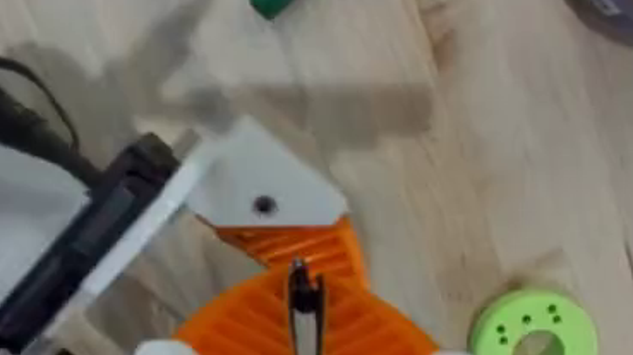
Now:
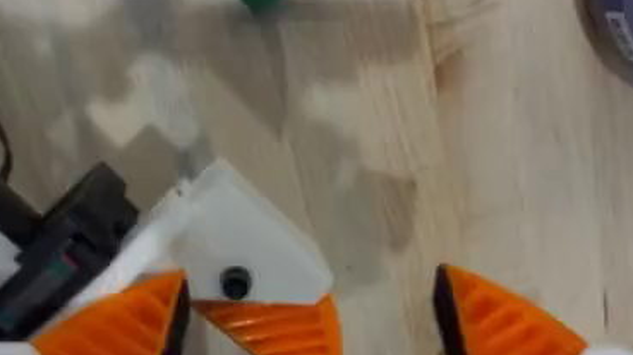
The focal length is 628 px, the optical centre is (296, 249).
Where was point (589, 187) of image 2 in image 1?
[592, 142]
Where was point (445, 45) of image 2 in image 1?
[438, 26]
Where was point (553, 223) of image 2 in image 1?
[563, 179]
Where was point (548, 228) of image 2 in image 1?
[559, 185]
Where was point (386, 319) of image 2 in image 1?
[418, 286]
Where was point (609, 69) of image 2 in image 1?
[594, 30]
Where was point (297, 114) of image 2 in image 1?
[314, 103]
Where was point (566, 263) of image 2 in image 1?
[583, 216]
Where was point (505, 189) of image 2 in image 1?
[513, 151]
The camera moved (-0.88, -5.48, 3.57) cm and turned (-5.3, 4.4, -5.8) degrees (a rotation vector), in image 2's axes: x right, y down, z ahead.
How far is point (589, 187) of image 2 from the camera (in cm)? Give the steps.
Same point in image 1: (592, 142)
Lens distortion: small
Corrected for the turn = (592, 142) rotated by (5.3, -4.4, 5.8) degrees = (552, 114)
Disparity in y = 114 - 187 = -73 px
Pixels from centre = 114 - 249 = -135 px
Depth = (focal length · move down - pixels from centre · move ahead) / disparity = (628 · (-5.48) - (-135) · 3.57) / (-73) = (-3441.44 - (-481.95)) / (-73) = -2959.49 / (-73) = 40.5 cm
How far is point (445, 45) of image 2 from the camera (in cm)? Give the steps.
Same point in image 1: (438, 26)
Lens distortion: small
Corrected for the turn = (438, 26) rotated by (5.3, -4.4, 5.8) degrees = (417, -24)
Disparity in y = -24 - 45 = -69 px
Pixels from centre = -24 - 249 = -273 px
Depth = (focal length · move down - pixels from centre · move ahead) / disparity = (628 · (-5.48) - (-273) · 3.57) / (-69) = (-3441.44 - (-974.61)) / (-69) = -2466.83 / (-69) = 35.8 cm
